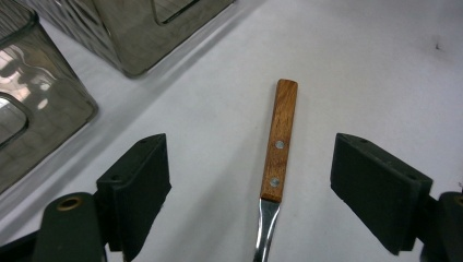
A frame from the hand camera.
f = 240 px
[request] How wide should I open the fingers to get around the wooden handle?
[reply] approximately 1.3 centimeters
